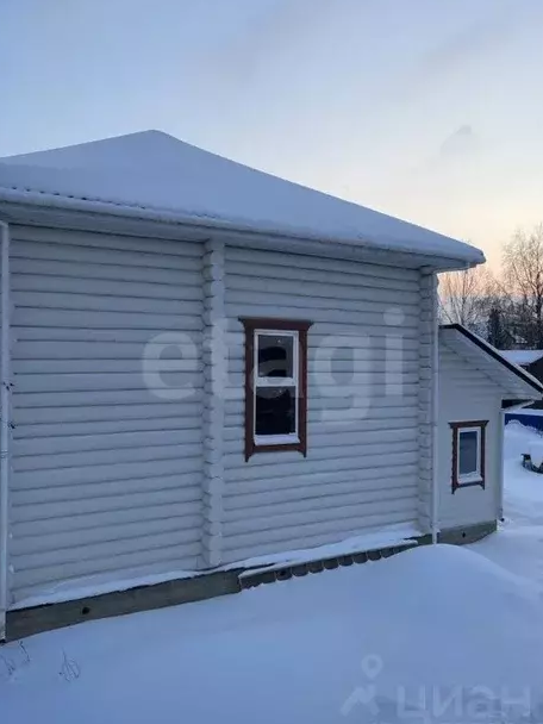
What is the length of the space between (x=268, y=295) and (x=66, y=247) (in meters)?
2.46

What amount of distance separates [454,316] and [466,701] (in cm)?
6347

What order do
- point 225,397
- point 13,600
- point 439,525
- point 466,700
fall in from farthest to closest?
point 439,525 > point 225,397 > point 13,600 > point 466,700

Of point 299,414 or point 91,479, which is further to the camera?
point 299,414

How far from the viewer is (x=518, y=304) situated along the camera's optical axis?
58.1 metres

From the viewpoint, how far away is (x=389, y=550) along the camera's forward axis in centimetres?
836

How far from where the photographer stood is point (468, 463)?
9.83 m

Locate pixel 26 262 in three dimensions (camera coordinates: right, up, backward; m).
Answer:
(-2.48, 1.01, -5.95)

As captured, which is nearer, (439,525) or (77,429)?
(77,429)

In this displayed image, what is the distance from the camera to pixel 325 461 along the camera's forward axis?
784 centimetres

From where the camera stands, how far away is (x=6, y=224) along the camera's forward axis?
5.70 meters

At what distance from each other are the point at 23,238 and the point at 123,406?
79.7 inches

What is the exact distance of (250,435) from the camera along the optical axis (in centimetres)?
719

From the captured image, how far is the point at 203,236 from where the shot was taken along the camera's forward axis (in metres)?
6.67

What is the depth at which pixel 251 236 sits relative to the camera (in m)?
6.71

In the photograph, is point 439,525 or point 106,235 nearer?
point 106,235

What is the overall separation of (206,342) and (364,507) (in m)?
3.35

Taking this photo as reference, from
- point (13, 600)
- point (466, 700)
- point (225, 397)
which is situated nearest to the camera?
point (466, 700)

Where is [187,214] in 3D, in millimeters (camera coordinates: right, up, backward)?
(-885, 1550, -6186)

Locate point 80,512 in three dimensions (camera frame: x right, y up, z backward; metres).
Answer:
(-2.04, -1.61, -6.25)

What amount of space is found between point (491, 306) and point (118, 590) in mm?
62420

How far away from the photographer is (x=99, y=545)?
6.35m

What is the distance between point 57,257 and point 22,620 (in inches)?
146
